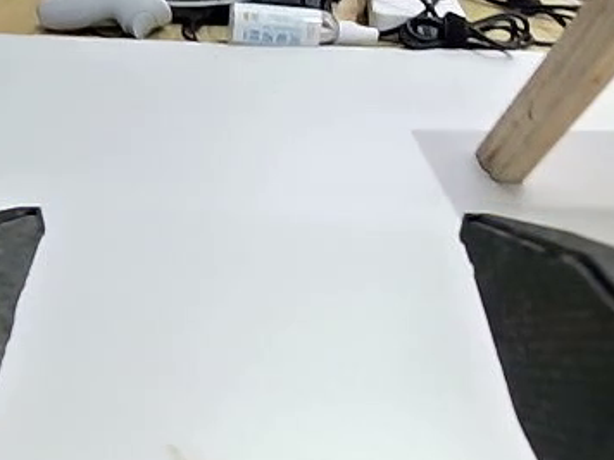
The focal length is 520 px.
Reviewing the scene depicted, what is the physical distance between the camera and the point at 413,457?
0.187 m

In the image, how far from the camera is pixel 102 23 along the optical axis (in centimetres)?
48.8

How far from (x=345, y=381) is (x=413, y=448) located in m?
0.033

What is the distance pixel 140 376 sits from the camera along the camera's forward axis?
20.0 cm

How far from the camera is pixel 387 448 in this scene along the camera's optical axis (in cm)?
18.9

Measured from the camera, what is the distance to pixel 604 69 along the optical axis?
0.895ft

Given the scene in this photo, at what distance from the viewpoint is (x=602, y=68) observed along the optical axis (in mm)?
273

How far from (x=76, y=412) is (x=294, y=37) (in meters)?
0.382

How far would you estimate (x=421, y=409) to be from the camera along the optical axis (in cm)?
20.2

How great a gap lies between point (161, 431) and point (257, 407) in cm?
3.6

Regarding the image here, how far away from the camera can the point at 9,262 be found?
8.1cm

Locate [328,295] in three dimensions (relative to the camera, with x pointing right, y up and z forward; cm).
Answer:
(0.9, -3.0, 24.3)

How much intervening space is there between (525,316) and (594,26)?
0.244 meters

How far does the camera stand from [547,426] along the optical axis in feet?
0.254

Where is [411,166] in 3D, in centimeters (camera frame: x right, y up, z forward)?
(6.5, 4.1, 33.5)

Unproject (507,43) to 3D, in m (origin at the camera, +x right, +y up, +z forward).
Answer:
(0.185, 0.173, 0.502)

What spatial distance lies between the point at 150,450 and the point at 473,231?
139mm
